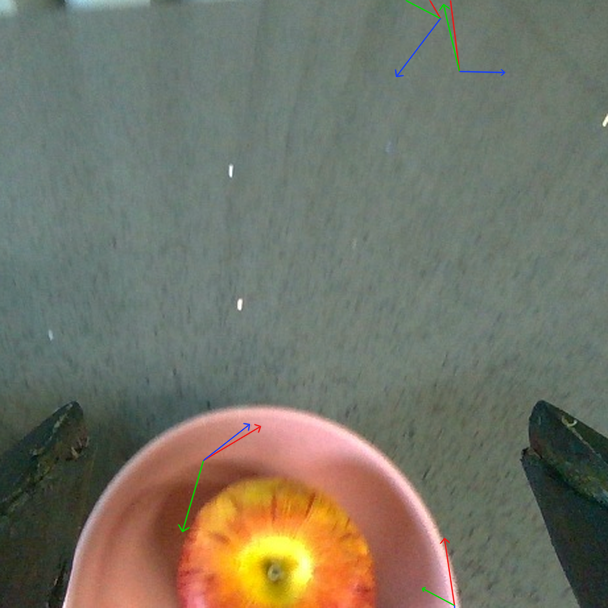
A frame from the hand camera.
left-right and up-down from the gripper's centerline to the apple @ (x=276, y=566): Left: 0.1 cm and down: 8.9 cm.
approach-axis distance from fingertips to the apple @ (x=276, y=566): 2.5 cm.
